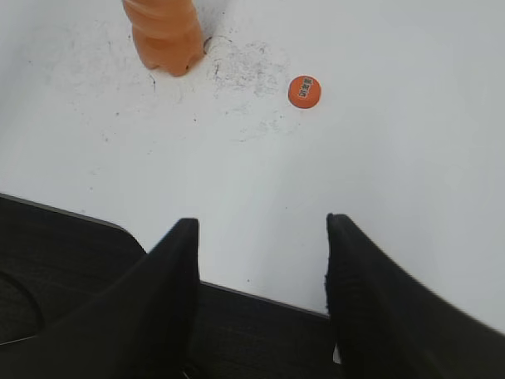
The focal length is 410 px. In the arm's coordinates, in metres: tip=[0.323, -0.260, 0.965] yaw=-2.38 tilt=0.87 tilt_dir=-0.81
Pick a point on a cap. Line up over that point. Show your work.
Cap: pixel (305, 92)
Going straight down, the gripper lands at: (261, 315)
Gap right in the image ≈ 0.040 m
Gap up in the image ≈ 0.180 m
Image right, in the arm's axes = (cos(yaw), sin(yaw)) = (cos(-2.38), sin(-2.38)) = (-0.724, -0.690)
Image up, in the arm's axes = (-sin(yaw), cos(yaw)) = (0.690, -0.724)
Move = gap right × image right + gap up × image up = 0.040 × (-0.724, -0.690) + 0.180 × (0.690, -0.724) = (0.095, -0.158) m
New position = tip + move = (0.323, -0.260) + (0.095, -0.158) = (0.418, -0.418) m
Length of the move = √(0.095² + (-0.158)²) = 0.184 m
Lined up to begin with (within 0.02 m)? 0.184 ≥ 0.02, so no
